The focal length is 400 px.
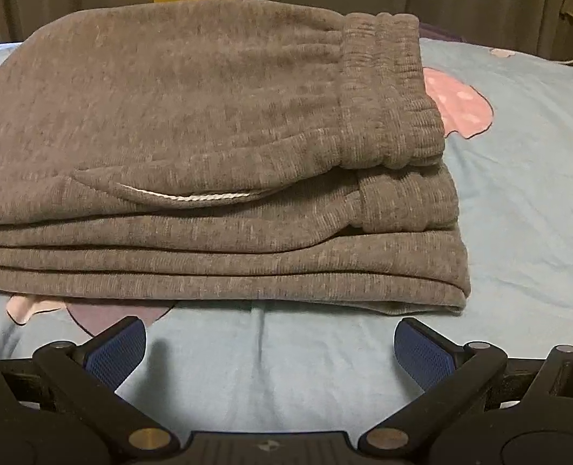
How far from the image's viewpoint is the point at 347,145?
0.571 ft

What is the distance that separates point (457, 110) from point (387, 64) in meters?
0.131

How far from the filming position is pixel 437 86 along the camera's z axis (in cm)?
34.1

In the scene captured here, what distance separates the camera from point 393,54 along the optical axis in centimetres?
21.9

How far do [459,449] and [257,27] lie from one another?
270 mm

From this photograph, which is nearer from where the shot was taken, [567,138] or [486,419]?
[486,419]

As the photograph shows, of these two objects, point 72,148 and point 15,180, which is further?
point 72,148

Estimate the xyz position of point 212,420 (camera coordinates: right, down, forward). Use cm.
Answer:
(-3.0, 7.8, 15.1)

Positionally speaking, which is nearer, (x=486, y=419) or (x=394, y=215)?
(x=486, y=419)

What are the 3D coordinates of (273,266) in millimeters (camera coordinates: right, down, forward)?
(-6, 15, 177)

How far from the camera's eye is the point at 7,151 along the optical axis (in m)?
0.202

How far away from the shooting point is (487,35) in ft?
3.457

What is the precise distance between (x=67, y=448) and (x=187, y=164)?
0.138 metres

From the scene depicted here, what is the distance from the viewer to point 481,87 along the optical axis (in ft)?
1.158

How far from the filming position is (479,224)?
0.227 m

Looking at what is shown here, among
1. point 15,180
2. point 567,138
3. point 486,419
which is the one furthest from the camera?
point 567,138

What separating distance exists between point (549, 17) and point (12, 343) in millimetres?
1492

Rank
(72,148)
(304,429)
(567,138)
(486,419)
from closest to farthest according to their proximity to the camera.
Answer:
(486,419) → (304,429) → (72,148) → (567,138)

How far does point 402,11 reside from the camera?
3.330 feet

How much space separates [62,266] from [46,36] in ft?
0.686

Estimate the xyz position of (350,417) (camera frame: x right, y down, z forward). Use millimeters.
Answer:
(27, 77, 154)

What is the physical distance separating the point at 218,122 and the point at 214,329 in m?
0.107

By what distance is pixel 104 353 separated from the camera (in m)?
0.100
